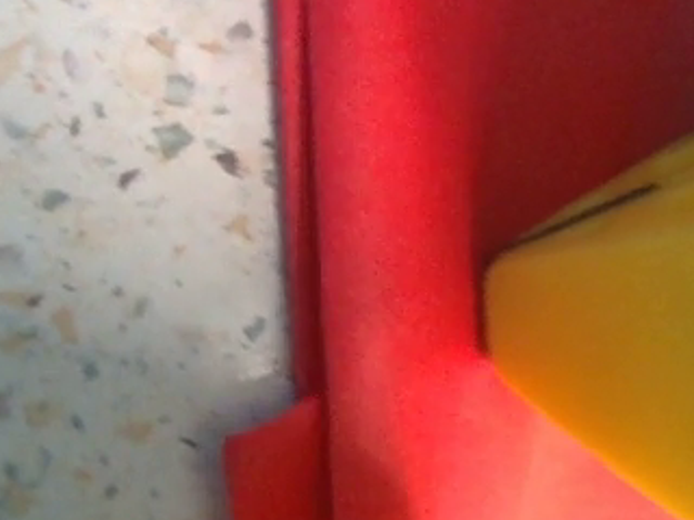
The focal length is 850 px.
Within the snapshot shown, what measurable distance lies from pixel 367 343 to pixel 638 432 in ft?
0.096

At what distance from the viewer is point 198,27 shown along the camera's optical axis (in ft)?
0.259

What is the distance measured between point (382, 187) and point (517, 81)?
0.080 feet

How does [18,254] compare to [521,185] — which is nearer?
[18,254]

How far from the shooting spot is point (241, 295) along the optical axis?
85mm

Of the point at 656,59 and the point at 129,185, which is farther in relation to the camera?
the point at 656,59

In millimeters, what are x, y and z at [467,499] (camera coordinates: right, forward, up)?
(15, 102, -30)

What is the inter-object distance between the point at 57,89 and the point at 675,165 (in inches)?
2.68

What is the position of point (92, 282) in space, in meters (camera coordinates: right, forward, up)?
(-0.022, 0.077, -0.002)

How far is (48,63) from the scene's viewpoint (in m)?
0.073

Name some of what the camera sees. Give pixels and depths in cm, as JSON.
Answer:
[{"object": "sheet", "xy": [521, 96], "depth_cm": 10.0}]

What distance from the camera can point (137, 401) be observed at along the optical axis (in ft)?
0.263

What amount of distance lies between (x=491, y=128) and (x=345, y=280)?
0.086 ft

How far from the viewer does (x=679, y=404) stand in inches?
2.97

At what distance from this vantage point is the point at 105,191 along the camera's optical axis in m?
0.076

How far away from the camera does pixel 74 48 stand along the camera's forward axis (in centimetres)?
7.4

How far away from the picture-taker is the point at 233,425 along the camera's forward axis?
0.086 meters
